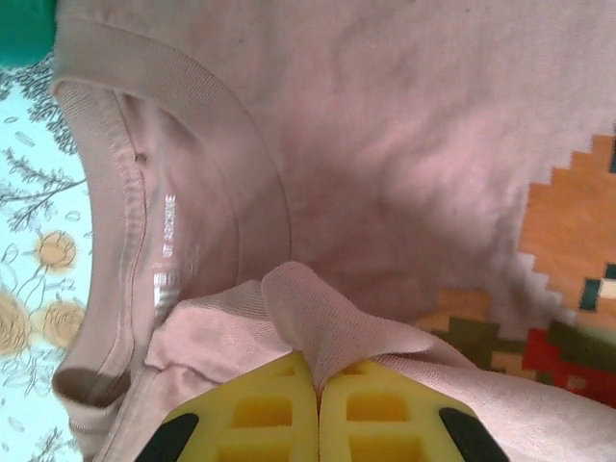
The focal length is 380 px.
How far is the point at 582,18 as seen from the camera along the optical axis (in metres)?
0.135

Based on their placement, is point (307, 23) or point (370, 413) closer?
point (370, 413)

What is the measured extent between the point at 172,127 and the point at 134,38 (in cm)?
3.8

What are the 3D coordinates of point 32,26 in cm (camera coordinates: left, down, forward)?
(10.5, -7.7, 14.0)

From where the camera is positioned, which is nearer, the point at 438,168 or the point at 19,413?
the point at 438,168

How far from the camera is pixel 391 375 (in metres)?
0.076

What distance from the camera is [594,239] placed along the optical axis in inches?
5.96

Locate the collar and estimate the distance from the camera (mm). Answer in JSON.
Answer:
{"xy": [106, 241], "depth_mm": 173}

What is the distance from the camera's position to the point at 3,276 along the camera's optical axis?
184 mm

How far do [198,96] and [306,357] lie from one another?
119mm

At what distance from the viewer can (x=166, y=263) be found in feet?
0.568

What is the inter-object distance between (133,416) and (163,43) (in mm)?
154

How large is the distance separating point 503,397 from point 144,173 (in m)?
0.162

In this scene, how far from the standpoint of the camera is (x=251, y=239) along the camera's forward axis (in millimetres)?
167

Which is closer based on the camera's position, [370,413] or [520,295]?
[370,413]

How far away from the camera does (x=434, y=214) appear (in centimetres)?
15.6

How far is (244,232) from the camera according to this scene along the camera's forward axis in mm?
166

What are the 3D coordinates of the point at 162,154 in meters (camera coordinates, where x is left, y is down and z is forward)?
(0.065, -0.033, 0.162)
